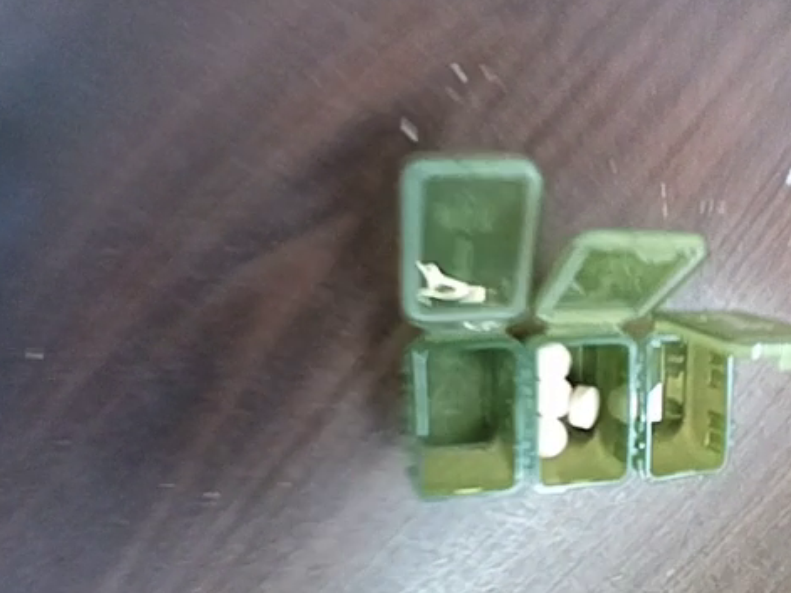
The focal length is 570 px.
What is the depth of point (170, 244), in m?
0.15
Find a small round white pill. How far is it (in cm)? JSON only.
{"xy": [583, 414], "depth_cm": 14.8}
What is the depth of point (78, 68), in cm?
13.9
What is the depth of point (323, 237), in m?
0.15
